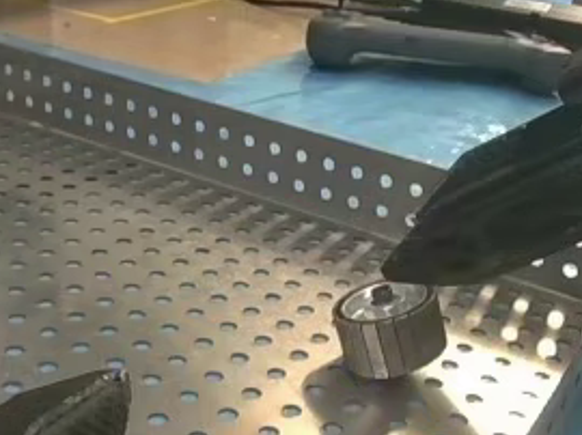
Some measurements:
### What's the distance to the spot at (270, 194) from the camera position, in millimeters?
approx. 404 mm

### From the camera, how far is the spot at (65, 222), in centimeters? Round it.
approx. 37 cm

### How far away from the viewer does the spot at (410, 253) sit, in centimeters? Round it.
approx. 28 cm

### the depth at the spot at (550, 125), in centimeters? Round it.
approx. 26 cm

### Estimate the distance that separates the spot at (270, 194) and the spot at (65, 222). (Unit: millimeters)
approx. 94 mm

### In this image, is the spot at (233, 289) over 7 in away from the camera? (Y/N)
Y

